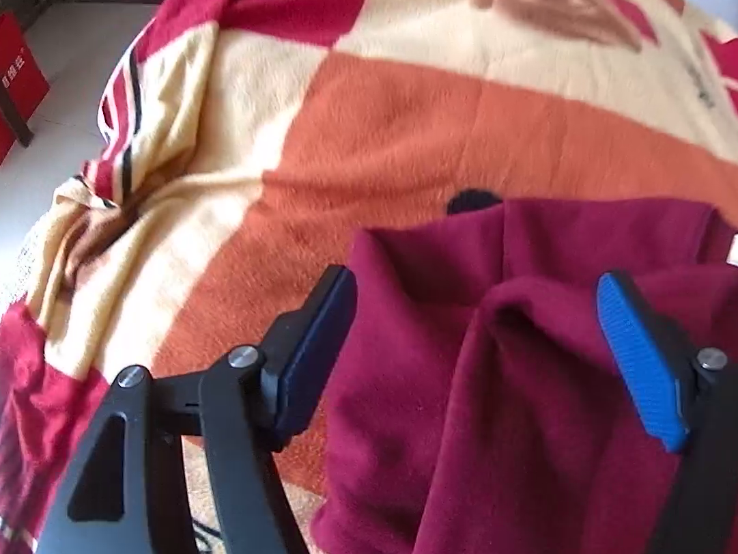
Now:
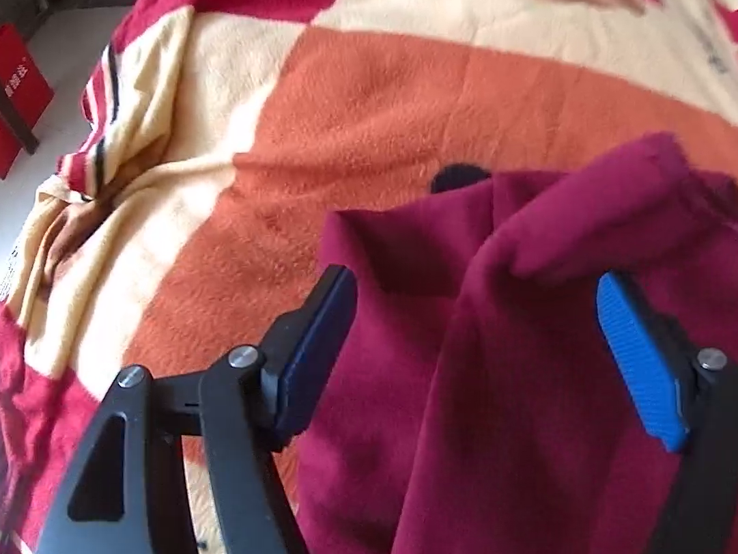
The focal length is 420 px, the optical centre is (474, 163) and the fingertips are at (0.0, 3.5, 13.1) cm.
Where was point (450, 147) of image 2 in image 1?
[466, 174]
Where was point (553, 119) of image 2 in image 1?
[557, 151]
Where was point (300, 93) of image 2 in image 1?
[326, 116]
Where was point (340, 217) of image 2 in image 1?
[369, 235]
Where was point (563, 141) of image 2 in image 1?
[566, 171]
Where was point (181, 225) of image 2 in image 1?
[209, 235]
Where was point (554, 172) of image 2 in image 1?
[558, 199]
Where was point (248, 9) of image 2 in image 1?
[271, 29]
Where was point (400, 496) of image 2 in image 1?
[424, 486]
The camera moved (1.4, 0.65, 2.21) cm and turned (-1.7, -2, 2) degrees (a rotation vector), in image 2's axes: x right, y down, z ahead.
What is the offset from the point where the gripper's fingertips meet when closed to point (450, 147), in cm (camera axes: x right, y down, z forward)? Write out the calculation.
Match in image 1: (466, 174)
Lens distortion: small
Without the rotation = (466, 174) rotated by (1.7, 2, -2) degrees = (481, 162)
Shift in x = 481 - 450 = 31 px
Pixels from centre = 481 - 474 = 7 px
Depth = (focal length × move right - pixels from centre × move ahead) / shift = (420 × 1.4 - 7 × 2.21) / 31 = (588 - 15.47) / 31 = 572.53 / 31 = 18.5 cm
Right of the camera = (x - centre x) × depth / focal length = (450 - 474) × 18.5 / 420 = -1.1 cm
Down from the camera = (y - centre y) × depth / focal length = (147 - 163) × 18.5 / 420 = -0.7 cm
From the fingertips = (right, down, depth) - fingertips = (-1.1, -0.7, 18.5) - (0.0, 3.5, 13.1) = (-1.1, -4.2, 5.4) cm
Between the fingers? no
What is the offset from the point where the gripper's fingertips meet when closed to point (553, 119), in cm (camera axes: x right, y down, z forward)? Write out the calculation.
Match in image 1: (557, 151)
Lens distortion: small
Without the rotation = (557, 151) rotated by (1.7, 2, -2) degrees = (572, 135)
Shift in x = 572 - 553 = 19 px
Pixels from centre = 572 - 474 = 98 px
Depth = (focal length × move right - pixels from centre × move ahead) / shift = (420 × 1.4 - 98 × 2.21) / 19 = (588 - 216.58) / 19 = 371.42 / 19 = 19.5 cm
Right of the camera = (x - centre x) × depth / focal length = (553 - 474) × 19.5 / 420 = 3.7 cm
Down from the camera = (y - centre y) × depth / focal length = (119 - 163) × 19.5 / 420 = -2.0 cm
From the fingertips = (right, down, depth) - fingertips = (3.7, -2.0, 19.5) - (0.0, 3.5, 13.1) = (3.7, -5.5, 6.4) cm
Between the fingers? no
